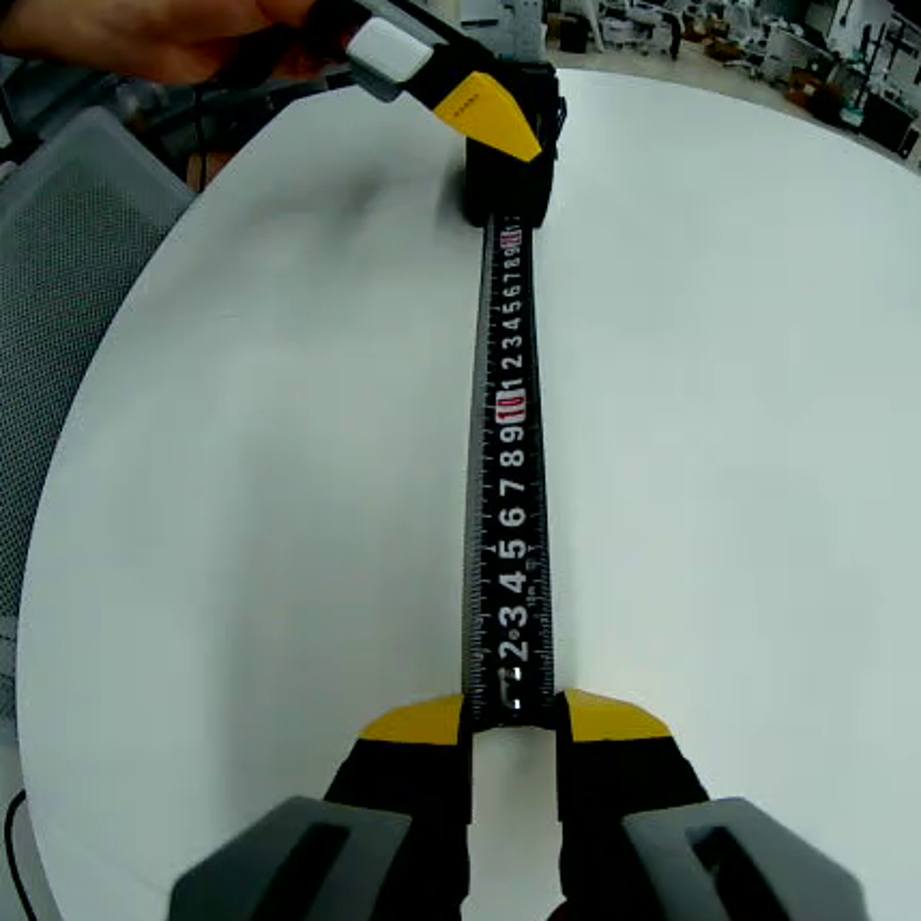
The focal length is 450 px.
the tape measure aperture needed	2 centimetres
